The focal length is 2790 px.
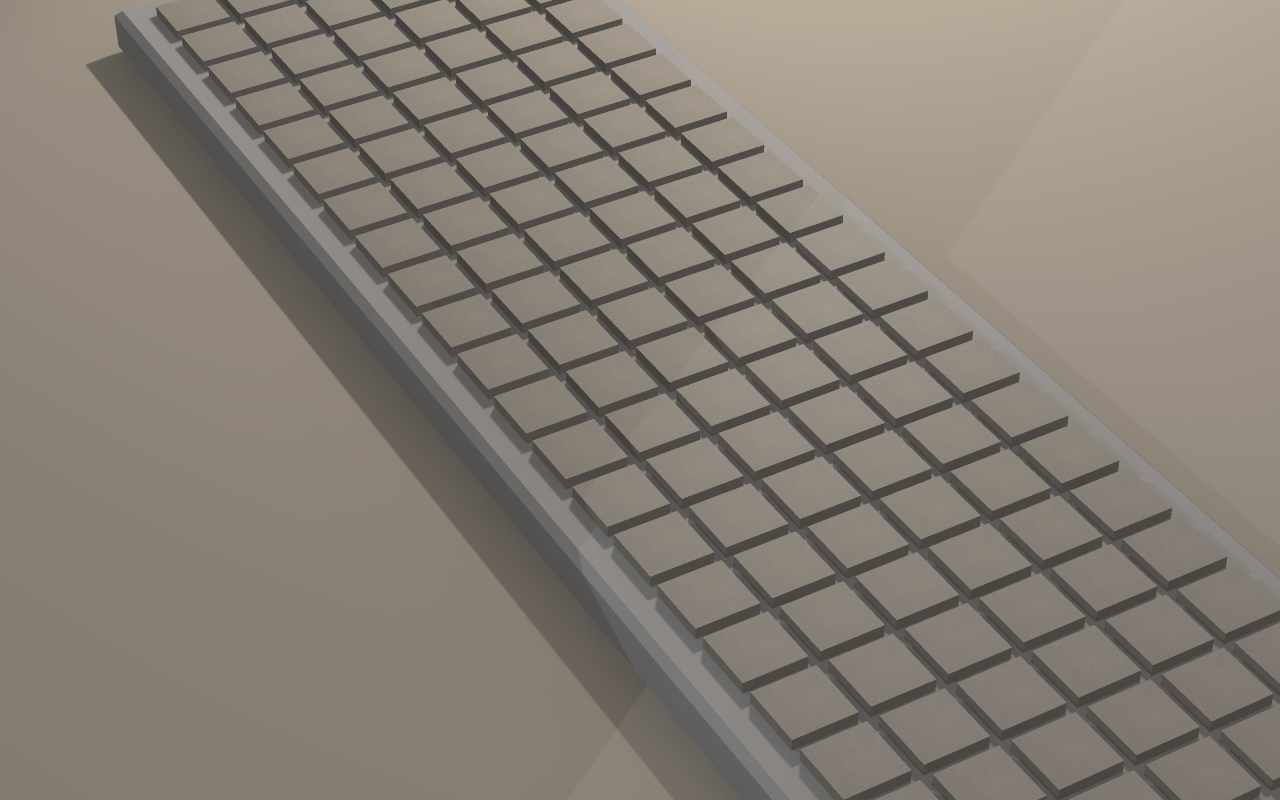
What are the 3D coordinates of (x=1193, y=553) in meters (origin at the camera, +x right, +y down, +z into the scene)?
(0.120, 0.033, 0.603)

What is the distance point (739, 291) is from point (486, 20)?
0.15 metres

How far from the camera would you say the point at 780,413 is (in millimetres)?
647

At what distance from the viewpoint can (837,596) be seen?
59.3cm

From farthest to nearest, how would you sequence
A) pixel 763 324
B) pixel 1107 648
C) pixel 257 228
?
pixel 257 228 > pixel 763 324 > pixel 1107 648

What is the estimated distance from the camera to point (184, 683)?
59.7 cm

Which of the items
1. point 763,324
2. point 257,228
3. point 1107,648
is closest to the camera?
point 1107,648

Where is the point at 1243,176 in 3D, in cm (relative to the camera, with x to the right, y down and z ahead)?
(16.2, -6.0, 75.0)

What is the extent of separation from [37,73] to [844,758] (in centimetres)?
36.1

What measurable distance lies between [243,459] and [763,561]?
5.28 inches

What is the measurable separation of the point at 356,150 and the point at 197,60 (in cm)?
6.6

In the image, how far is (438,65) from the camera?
2.529ft

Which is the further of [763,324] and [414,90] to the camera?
[414,90]

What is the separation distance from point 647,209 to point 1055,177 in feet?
0.39

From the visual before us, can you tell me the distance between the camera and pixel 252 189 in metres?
0.73

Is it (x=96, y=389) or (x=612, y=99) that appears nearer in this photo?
(x=96, y=389)

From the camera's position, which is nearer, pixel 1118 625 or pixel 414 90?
pixel 1118 625

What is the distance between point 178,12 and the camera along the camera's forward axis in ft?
2.59

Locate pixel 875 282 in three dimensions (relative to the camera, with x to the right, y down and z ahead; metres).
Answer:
(0.058, -0.029, 0.683)

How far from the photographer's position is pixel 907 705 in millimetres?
566

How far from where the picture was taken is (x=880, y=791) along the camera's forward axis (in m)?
0.55

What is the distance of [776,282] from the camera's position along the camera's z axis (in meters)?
0.68

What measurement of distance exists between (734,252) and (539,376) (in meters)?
0.07
